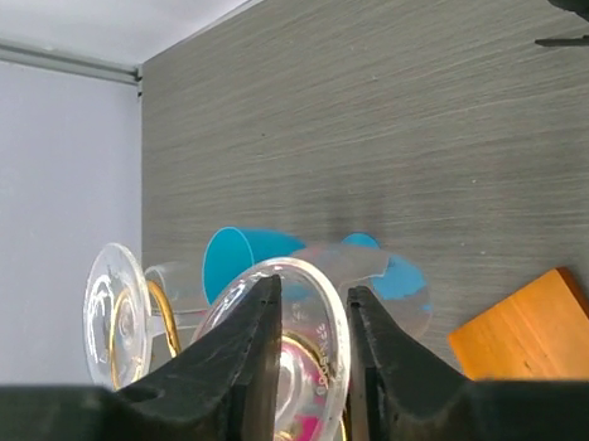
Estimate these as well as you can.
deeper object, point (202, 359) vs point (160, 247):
Point (160, 247).
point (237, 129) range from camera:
77 cm.
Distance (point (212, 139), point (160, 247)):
23 cm.
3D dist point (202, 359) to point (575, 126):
41 cm.
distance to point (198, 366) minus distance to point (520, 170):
-36 cm.
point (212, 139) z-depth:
81 cm.
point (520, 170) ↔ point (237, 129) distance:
43 cm.
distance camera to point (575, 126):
41 cm.
